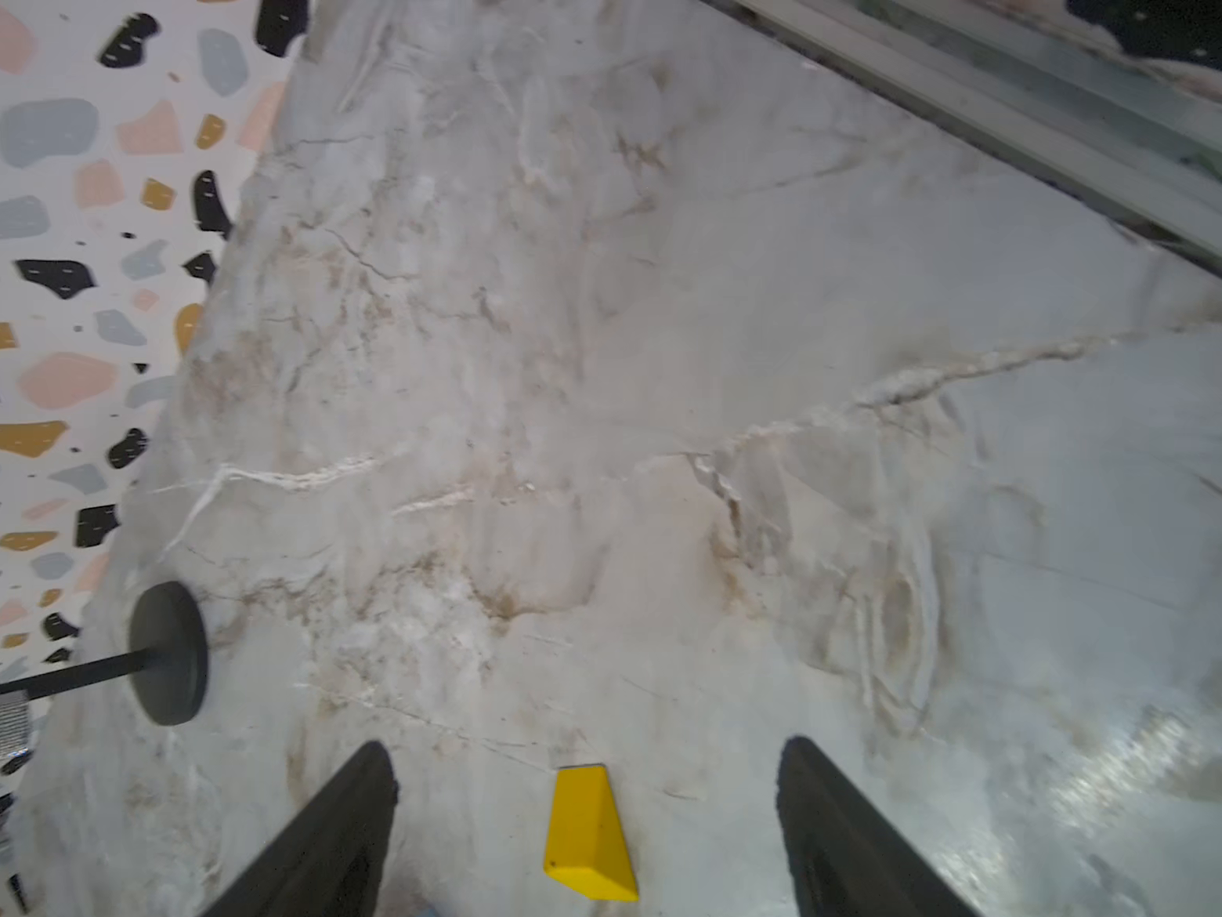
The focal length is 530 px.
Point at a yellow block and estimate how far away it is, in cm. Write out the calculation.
Position in the image: (591, 836)
Edge pixels: (545, 848), (622, 829)
Apparent span = sqrt((622 - 545)^2 + (848 - 829)^2) = 79 px
True span: about 3.7 cm
Depth = focal length * true span / apparent span = 530 * 3.7 / 79 = 24.8 cm
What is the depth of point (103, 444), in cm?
50.7
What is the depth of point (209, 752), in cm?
44.3
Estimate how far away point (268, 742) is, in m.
0.399
